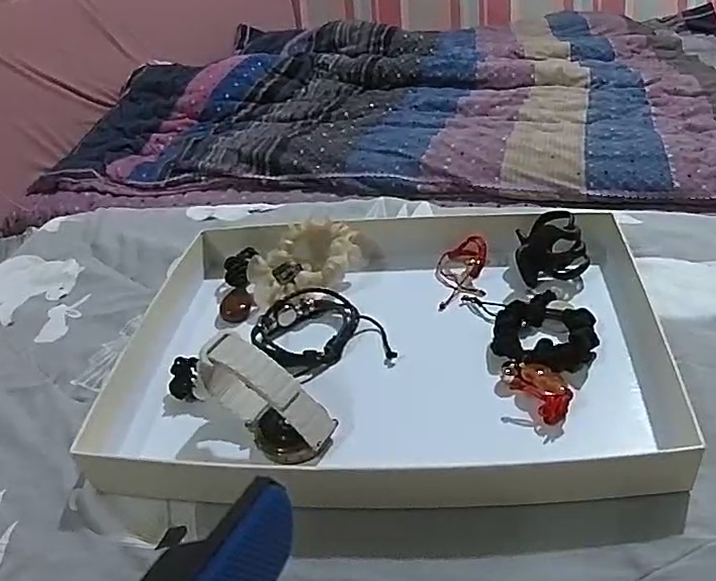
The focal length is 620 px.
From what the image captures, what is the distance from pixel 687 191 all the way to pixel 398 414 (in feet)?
2.906

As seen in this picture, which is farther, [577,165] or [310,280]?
[577,165]

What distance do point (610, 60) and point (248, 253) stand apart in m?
1.657

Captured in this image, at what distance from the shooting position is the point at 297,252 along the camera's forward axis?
466mm

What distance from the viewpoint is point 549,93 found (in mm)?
1512

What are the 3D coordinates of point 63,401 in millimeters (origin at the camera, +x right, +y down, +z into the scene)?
(-213, 74, 401)

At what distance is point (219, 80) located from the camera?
5.627ft

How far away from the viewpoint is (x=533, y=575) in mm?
247

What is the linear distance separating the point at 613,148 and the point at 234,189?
31.64 inches

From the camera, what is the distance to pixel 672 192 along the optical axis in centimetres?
99.6

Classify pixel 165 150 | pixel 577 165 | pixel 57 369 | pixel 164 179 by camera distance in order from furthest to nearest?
pixel 165 150 → pixel 164 179 → pixel 577 165 → pixel 57 369

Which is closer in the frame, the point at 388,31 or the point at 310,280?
the point at 310,280

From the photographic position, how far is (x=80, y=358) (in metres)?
0.437

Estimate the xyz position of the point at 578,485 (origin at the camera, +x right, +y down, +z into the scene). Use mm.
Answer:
(99, 92, 267)

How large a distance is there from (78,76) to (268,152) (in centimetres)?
84.2

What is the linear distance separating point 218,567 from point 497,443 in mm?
249

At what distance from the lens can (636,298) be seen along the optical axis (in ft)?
1.188

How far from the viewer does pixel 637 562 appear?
0.785ft

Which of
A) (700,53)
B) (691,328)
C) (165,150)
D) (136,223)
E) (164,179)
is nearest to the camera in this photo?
(691,328)

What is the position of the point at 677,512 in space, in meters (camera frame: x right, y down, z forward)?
(0.148, 0.109, 0.256)

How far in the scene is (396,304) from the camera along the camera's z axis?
434mm

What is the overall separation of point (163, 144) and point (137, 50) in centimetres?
60.5

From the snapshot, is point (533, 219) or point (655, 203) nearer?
point (533, 219)
